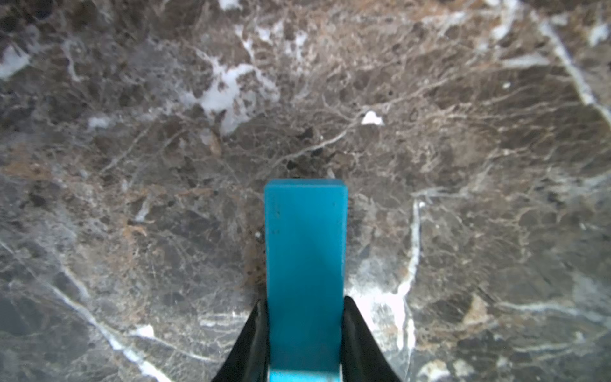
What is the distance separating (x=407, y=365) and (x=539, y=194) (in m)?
0.099

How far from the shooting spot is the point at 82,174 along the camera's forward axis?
0.312 ft

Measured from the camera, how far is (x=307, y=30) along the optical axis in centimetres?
8.9

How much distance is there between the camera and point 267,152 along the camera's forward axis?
95 mm

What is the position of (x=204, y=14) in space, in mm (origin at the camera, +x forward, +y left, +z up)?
(88, 39, 66)

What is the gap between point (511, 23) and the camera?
90 mm

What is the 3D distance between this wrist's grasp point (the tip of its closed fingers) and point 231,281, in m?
0.034

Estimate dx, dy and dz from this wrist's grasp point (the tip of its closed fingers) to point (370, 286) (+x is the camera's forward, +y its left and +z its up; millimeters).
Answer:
(7, -33, 5)

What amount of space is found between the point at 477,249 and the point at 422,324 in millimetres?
43

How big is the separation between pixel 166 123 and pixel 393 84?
9.9 centimetres

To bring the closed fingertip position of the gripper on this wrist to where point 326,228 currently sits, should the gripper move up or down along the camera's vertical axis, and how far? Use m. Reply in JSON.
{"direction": "up", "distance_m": 0.036}

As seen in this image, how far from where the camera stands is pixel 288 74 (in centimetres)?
9.1

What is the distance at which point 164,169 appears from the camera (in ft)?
0.312

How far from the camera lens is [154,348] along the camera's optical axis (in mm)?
105

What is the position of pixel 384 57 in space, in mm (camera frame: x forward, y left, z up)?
(91, -36, 51)

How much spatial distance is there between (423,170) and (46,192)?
6.69 inches

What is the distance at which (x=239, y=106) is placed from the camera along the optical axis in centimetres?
9.2

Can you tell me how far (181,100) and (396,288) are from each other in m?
0.127

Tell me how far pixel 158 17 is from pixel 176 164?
57 mm

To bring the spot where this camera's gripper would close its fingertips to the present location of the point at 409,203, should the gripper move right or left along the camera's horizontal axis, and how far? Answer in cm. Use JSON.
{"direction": "right", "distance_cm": 5.0}

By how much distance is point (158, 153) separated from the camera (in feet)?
0.310

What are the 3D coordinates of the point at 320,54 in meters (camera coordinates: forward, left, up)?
(0.090, -0.008, 0.052)
